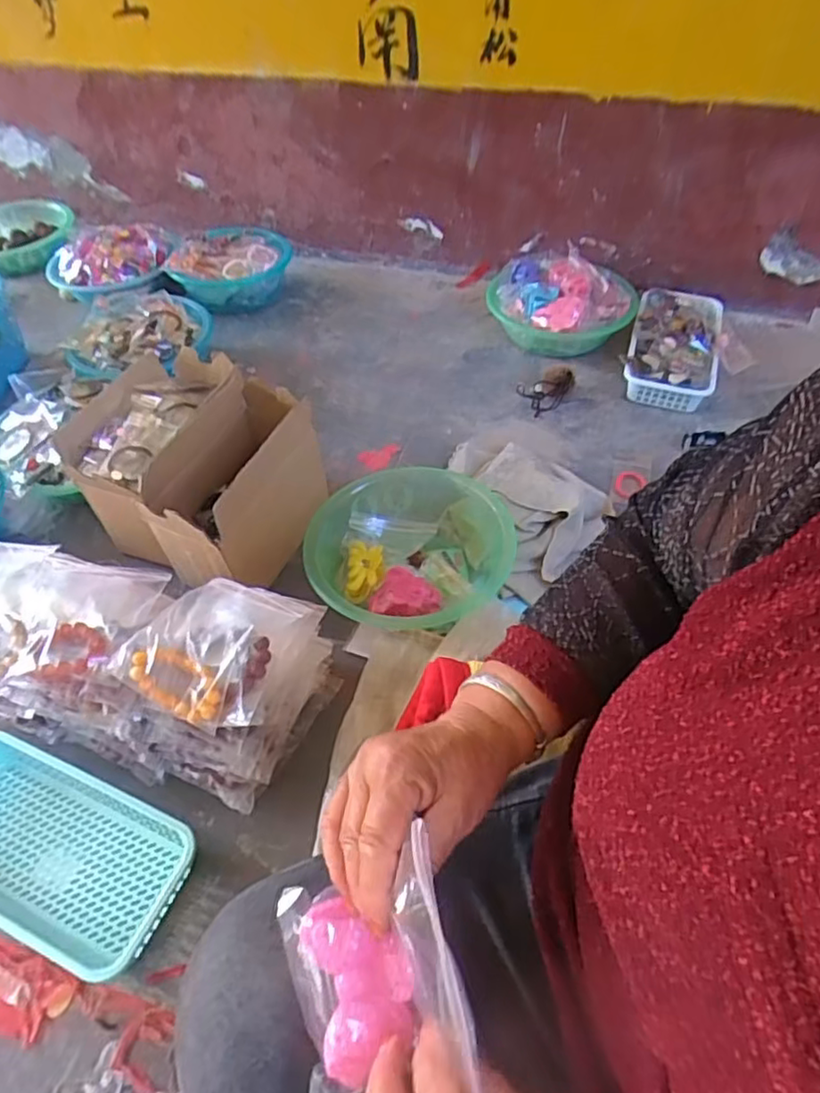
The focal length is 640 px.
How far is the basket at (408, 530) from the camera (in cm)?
76.9
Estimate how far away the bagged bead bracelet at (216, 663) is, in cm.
60.4
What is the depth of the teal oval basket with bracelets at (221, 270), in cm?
120.5
